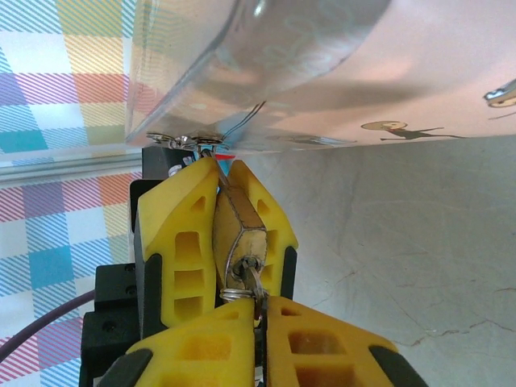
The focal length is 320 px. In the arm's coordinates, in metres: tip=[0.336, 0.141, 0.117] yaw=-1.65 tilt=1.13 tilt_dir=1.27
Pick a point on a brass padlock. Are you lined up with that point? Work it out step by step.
Brass padlock: pixel (239, 230)
Where the gripper would land, going straight down: (477, 245)
Error right in the picture ≈ -0.007 m
Error up in the picture ≈ 0.025 m
Picture right, in the arm's axes = (cos(yaw), sin(yaw)) = (cos(-1.65), sin(-1.65)) = (-0.079, -0.997)
Picture up, in the arm's axes = (-sin(yaw), cos(yaw)) = (0.997, -0.079)
Move = error right × picture right + error up × picture up = -0.007 × (-0.079, -0.997) + 0.025 × (0.997, -0.079) = (0.025, 0.005) m
New position = tip + move = (0.336, 0.141) + (0.025, 0.005) = (0.361, 0.146) m
Length of the move = √(0.025² + 0.005²) = 0.025 m
Lined up (within 0.02 m)? 0.025 ≥ 0.02, so no
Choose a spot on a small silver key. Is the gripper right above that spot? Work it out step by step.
Small silver key: pixel (256, 284)
Where the gripper would land, going straight down: (477, 245)
Error right in the picture ≈ 0.000 m
Error up in the picture ≈ 0.010 m (as if seen from straight overhead; perspective puts the point's pixel below the landing spot)
Picture right, in the arm's axes = (cos(yaw), sin(yaw)) = (cos(-1.65), sin(-1.65)) = (-0.079, -0.997)
Picture up, in the arm's axes = (-sin(yaw), cos(yaw)) = (0.997, -0.079)
Move = error right × picture right + error up × picture up = 0.000 × (-0.079, -0.997) + 0.010 × (0.997, -0.079) = (0.010, -0.001) m
New position = tip + move = (0.336, 0.141) + (0.010, -0.001) = (0.346, 0.140) m
Length of the move = √(0.010² + (-0.001)²) = 0.010 m
Lined up (within 0.02 m)? 0.010 < 0.02, so yes
